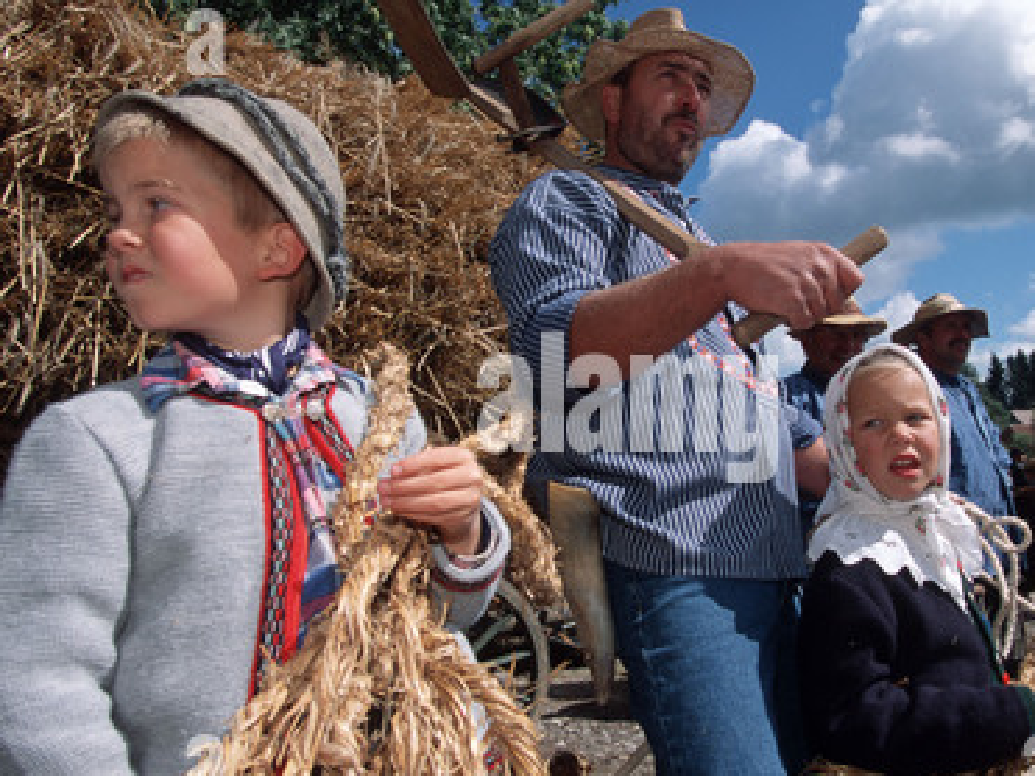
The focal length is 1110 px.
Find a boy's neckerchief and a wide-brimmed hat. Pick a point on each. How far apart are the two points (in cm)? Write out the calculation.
Boy's neckerchief: at (283, 425), depth ≈ 109.5 cm
Wide-brimmed hat: at (272, 166), depth ≈ 113.4 cm
Offset across the image ≈ 26.8 cm
Depth offset = 113.4 - 109.5 = 3.9 cm
Straight-line distance = sqrt(offset across the image^2 + depth offset^2) = sqrt(26.8^2 + 3.9^2) = 27.1 cm
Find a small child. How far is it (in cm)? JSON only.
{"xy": [899, 601], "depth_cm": 132.4}
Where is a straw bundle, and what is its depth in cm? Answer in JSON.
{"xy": [375, 702], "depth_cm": 96.1}
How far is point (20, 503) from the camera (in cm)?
95.6
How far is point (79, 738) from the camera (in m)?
0.916
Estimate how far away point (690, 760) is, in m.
1.206
